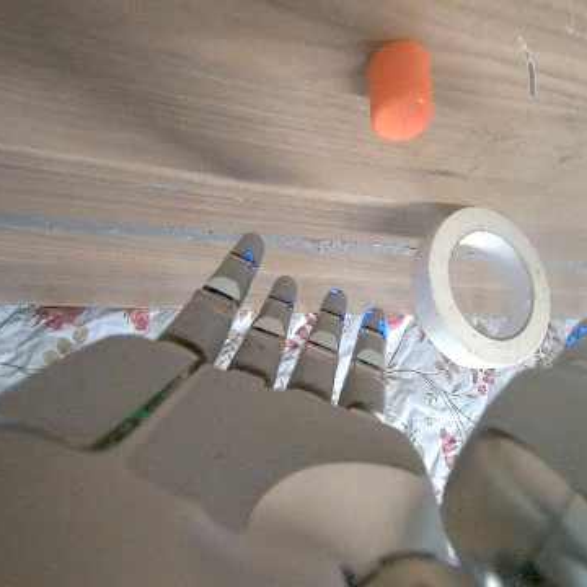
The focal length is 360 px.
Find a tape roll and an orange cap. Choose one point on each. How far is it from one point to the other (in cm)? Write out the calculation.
Tape roll: pixel (478, 229), depth ≈ 27.1 cm
Orange cap: pixel (398, 67), depth ≈ 14.2 cm
Difference in the image plane ≈ 8.8 cm
Depth difference = 27.1 - 14.2 = 12.9 cm
Distance = sqrt(difference in the image plane^2 + depth difference^2) = sqrt(8.8^2 + 12.9^2) = 15.6 cm
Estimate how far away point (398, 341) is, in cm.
61.7
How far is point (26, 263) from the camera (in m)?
0.33
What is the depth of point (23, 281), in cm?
37.5
